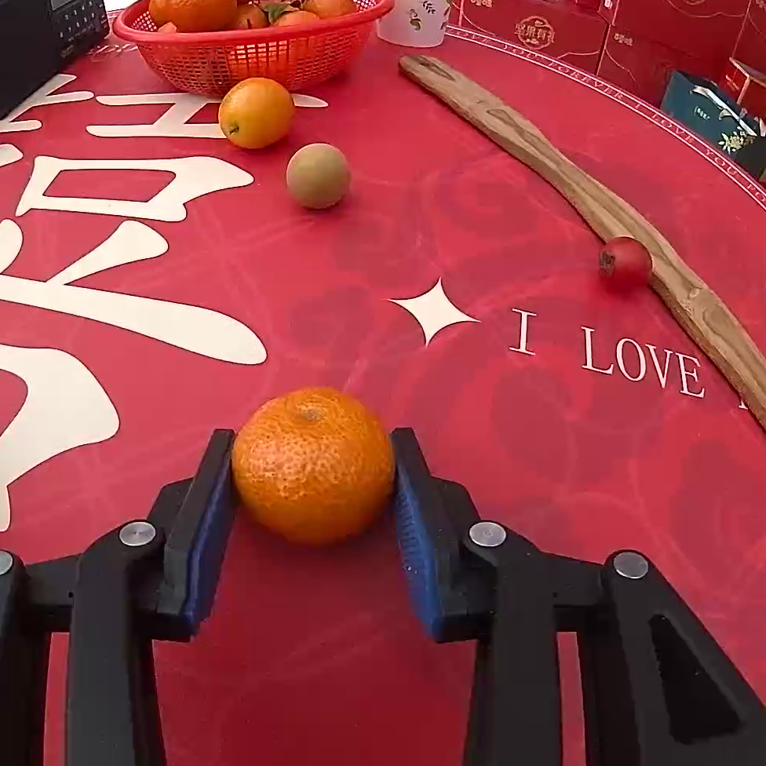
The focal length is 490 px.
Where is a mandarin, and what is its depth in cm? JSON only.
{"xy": [313, 465], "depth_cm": 9.2}
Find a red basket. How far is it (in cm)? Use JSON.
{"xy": [254, 56], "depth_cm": 21.3}
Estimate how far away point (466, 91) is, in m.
0.240
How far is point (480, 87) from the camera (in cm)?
24.5
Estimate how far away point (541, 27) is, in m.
0.981
